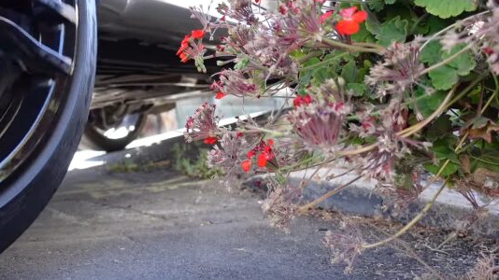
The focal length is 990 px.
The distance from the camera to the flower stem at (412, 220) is 1.01 m.
